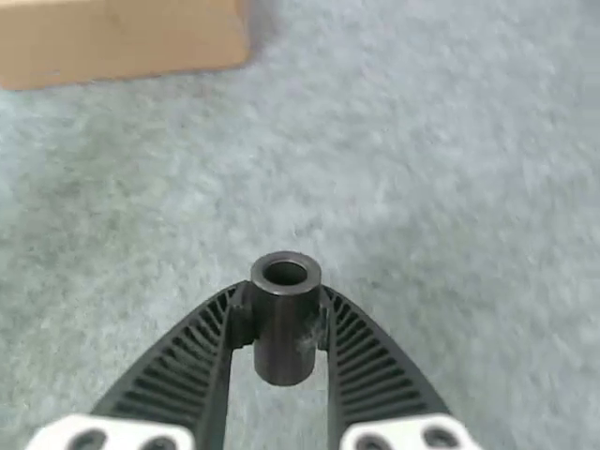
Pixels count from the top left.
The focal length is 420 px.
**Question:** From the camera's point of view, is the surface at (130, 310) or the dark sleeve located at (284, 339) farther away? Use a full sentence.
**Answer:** Of the two, the dark sleeve located at (284, 339) and the surface at (130, 310), the farther is the surface at (130, 310).

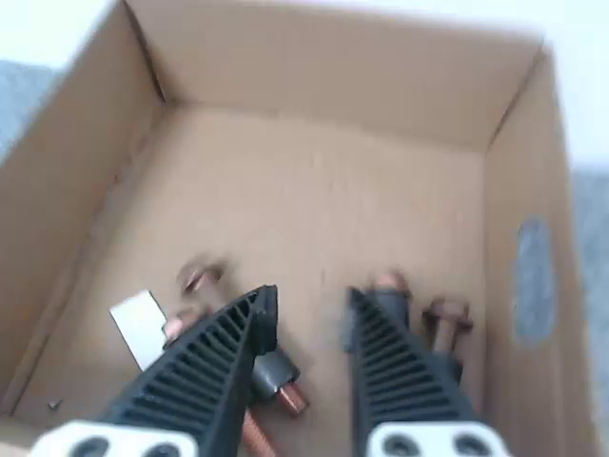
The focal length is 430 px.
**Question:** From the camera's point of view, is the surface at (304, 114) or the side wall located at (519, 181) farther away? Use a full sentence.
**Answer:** Of the two, the side wall located at (519, 181) and the surface at (304, 114), the farther is the surface at (304, 114).

